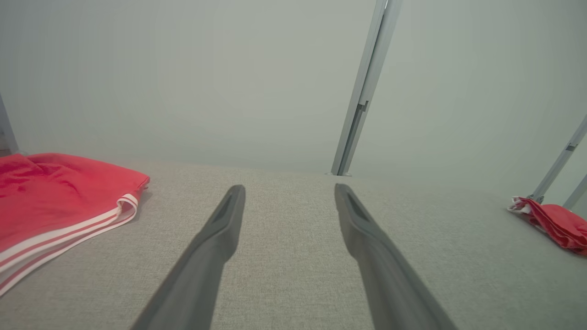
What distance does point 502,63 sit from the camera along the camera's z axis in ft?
2.33

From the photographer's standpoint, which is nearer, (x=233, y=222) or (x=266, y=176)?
(x=233, y=222)

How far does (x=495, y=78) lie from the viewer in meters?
0.73

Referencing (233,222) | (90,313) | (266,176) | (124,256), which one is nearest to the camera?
(233,222)

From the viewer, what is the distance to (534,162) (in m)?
0.92

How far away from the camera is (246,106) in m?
0.66

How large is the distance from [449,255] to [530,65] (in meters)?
0.88

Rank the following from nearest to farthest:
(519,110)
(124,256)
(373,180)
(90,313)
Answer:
(90,313), (124,256), (373,180), (519,110)

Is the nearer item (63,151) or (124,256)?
(124,256)

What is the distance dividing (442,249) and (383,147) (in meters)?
0.55

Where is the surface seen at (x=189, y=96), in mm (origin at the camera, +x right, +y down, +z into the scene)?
(-291, -222, 623)

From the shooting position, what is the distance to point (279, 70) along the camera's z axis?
62.9cm

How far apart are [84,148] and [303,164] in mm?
663

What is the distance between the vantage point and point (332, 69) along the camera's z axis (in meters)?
0.65

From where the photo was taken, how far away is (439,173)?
89.0 cm

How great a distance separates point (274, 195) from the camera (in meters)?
0.37

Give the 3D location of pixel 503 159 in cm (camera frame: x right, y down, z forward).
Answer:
(86.0, -6.8, 89.6)

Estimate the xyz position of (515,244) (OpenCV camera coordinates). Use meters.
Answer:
(0.364, 0.114, 0.356)

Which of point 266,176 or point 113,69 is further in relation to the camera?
point 113,69

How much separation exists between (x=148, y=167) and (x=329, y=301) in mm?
371

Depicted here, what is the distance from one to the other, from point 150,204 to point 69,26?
0.56 m

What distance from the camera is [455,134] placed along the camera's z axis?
2.671 feet

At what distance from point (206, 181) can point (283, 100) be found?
39.3cm
